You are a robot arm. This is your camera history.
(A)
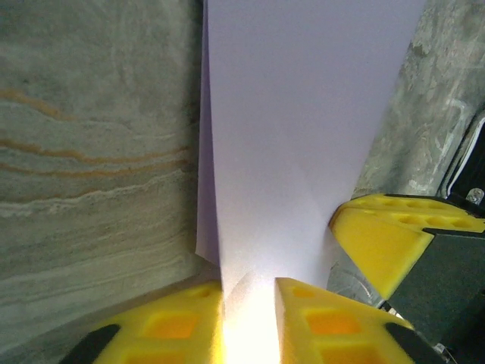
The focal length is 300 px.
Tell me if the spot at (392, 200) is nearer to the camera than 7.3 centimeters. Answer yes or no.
no
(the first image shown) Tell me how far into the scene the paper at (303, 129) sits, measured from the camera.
Roughly 10.0 centimeters from the viewpoint.
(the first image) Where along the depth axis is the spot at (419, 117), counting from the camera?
That's 17.9 centimeters.
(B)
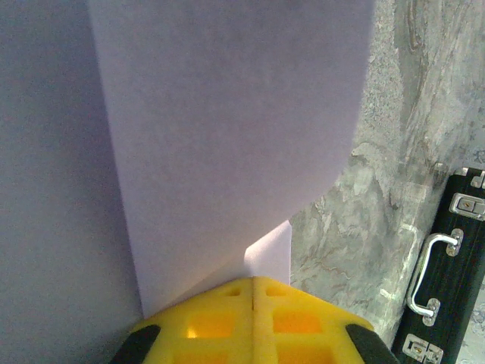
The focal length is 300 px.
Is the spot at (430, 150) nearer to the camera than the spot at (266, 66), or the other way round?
The spot at (266, 66) is in front.
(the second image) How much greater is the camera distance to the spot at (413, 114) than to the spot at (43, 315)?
Estimated 14.1 centimeters.
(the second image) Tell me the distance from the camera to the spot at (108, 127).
Roughly 5.0 centimeters.
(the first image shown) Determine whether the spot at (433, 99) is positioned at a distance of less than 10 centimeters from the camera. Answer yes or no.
no
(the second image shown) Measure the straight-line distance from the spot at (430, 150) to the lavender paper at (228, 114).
approx 25.4 centimeters
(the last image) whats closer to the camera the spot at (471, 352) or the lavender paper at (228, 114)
The lavender paper at (228, 114) sits closer.
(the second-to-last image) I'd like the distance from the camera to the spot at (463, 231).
It's 12.3 centimeters away.
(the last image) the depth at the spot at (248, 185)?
8.1 centimeters from the camera.
